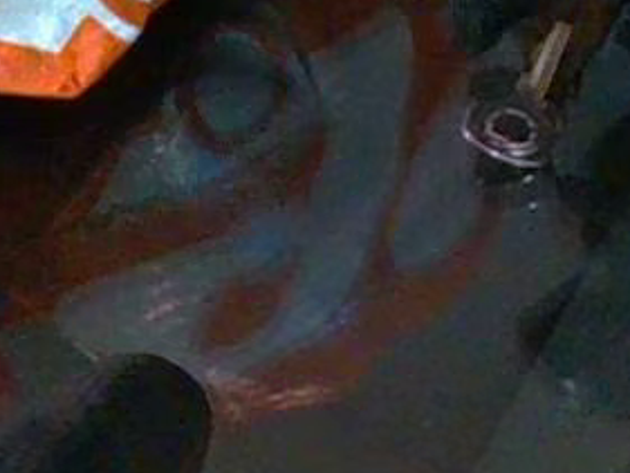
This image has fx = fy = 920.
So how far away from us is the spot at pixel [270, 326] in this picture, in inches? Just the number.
10.7
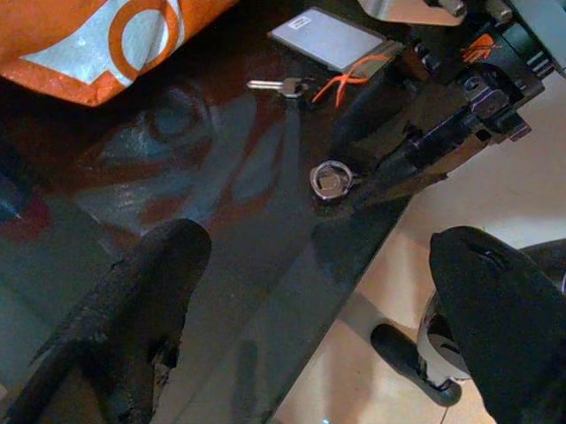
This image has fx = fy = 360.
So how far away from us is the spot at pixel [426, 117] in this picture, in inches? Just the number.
6.6
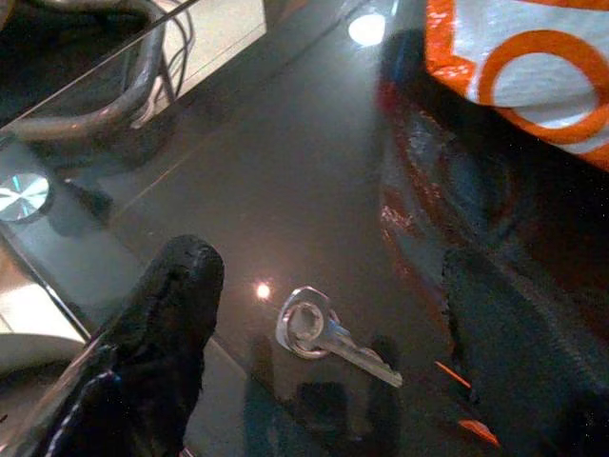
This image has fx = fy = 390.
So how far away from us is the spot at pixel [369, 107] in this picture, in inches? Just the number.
8.8
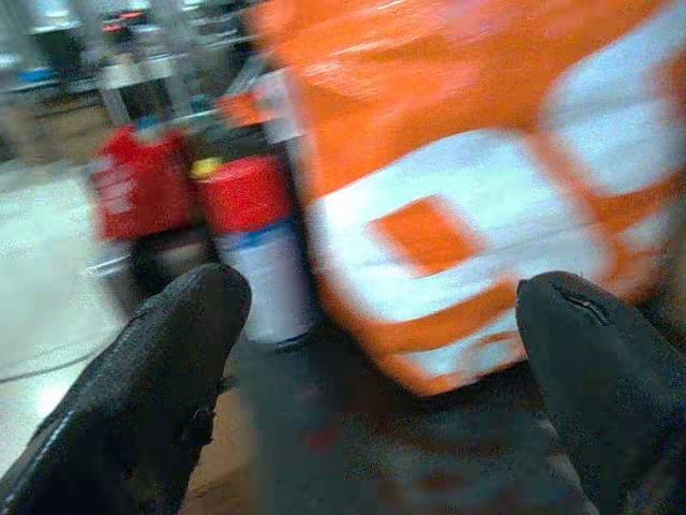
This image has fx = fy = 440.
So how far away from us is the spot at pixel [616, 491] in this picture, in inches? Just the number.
2.6
